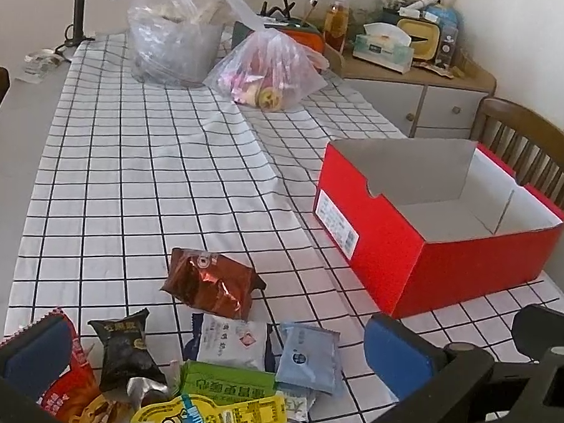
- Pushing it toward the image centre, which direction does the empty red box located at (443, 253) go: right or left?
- left
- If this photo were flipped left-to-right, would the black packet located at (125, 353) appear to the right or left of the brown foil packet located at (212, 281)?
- right
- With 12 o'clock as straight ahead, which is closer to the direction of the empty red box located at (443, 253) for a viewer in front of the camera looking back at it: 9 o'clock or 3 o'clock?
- 9 o'clock
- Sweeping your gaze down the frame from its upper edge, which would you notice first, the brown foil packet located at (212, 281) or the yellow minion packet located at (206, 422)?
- the brown foil packet
